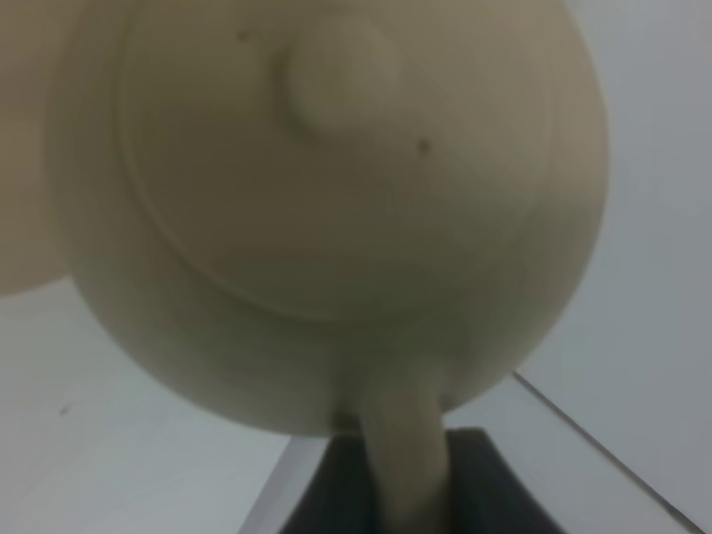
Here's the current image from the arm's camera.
Distance of the surface at [46, 402] from the lens?
A. 323 millimeters
B. 199 millimeters
A.
How much extra depth does the surface at [681, 291] have over the surface at [29, 341]?
A. 75 millimeters
B. 143 millimeters
C. 523 millimeters
D. 273 millimeters
B.
please estimate depth for the surface at [639, 55]
A. 432 millimeters
B. 667 millimeters
A.
Let me know the depth of the surface at [353, 468].
A. 50 millimeters
B. 104 millimeters
B.
